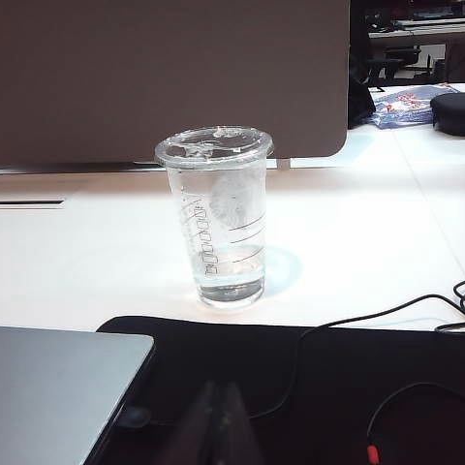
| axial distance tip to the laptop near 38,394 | 12.6 centimetres |
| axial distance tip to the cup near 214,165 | 24.2 centimetres |
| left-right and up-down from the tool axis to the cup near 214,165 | left 3.3 centimetres; down 4.7 centimetres |
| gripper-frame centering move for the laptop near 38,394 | left 14.2 centimetres; down 16.1 centimetres |
